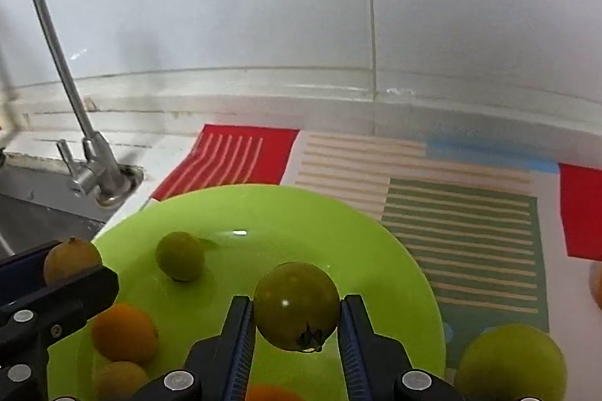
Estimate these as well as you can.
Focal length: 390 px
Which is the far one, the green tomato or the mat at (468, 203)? mat
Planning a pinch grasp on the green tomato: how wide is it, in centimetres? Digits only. 2.5
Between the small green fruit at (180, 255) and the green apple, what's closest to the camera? green apple
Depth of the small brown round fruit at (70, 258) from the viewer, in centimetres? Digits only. 14.2
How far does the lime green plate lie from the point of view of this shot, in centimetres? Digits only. 20.3
